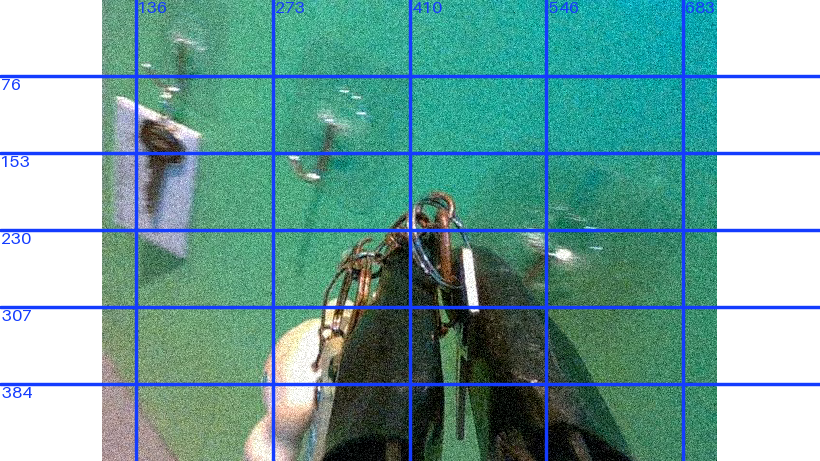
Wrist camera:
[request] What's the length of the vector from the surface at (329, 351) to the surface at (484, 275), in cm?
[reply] 5.1
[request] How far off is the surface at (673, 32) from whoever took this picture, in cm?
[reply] 9.5
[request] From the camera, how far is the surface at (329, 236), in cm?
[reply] 17.0
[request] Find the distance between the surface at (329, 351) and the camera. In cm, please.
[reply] 10.5
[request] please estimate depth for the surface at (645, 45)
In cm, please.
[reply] 9.9
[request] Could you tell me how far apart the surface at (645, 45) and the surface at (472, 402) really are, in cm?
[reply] 9.6
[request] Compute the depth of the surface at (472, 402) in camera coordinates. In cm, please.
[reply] 7.6
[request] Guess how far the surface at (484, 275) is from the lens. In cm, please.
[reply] 7.9
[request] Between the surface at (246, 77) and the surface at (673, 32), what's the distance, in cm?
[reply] 16.2
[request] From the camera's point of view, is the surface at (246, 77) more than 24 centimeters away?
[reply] no
